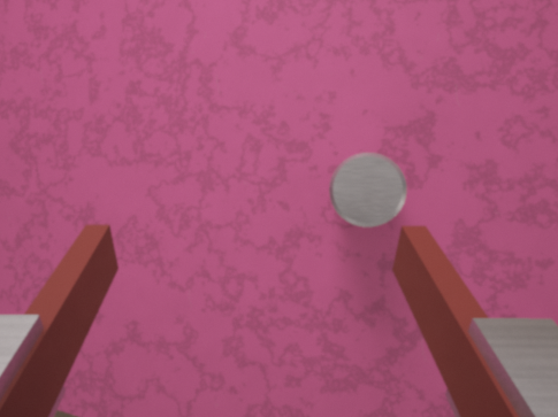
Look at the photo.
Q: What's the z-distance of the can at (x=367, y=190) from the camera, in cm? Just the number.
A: 40.3
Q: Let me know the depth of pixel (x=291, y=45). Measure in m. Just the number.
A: 0.533
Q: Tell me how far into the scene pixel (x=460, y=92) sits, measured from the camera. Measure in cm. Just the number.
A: 49.0
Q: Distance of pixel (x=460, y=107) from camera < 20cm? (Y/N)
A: N.
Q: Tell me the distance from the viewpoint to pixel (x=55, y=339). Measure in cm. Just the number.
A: 9.7
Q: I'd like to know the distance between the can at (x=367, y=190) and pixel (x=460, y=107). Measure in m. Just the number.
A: 0.184
